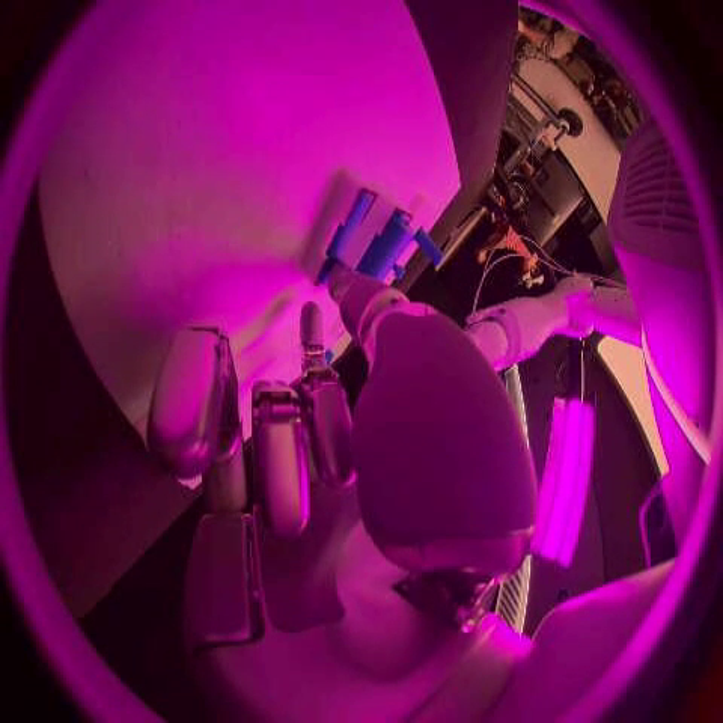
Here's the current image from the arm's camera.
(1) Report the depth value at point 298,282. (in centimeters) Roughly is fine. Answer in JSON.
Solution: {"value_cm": 12}
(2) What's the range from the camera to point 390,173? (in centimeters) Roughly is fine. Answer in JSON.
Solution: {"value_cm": 11}
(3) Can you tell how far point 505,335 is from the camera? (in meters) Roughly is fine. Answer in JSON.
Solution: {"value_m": 0.35}
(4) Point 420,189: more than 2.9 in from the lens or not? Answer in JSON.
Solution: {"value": true}
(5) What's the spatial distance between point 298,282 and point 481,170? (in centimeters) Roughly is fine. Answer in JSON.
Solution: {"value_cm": 41}
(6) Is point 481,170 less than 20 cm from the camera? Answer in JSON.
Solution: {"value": false}
